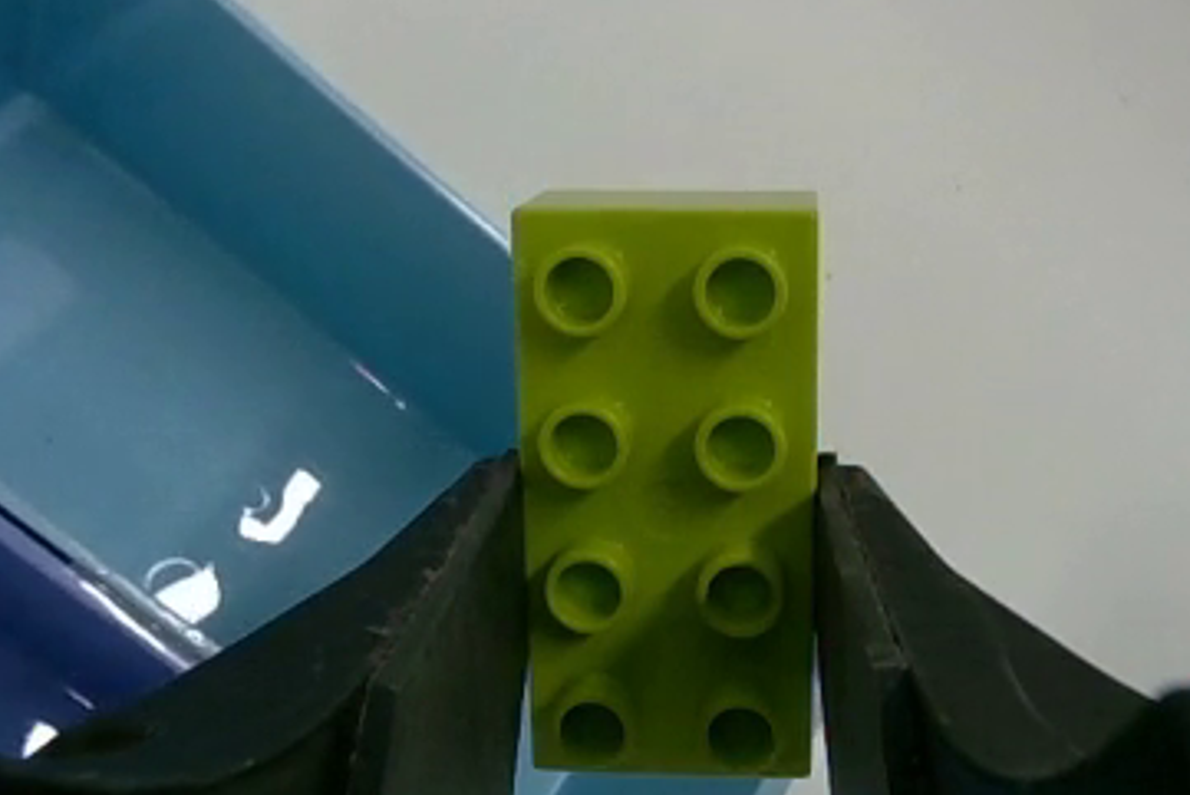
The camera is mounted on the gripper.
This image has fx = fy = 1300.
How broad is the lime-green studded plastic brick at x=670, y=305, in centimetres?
3.0 cm
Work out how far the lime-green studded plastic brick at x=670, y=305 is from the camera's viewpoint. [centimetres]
13.0 cm
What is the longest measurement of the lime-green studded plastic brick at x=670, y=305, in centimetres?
6.3 cm
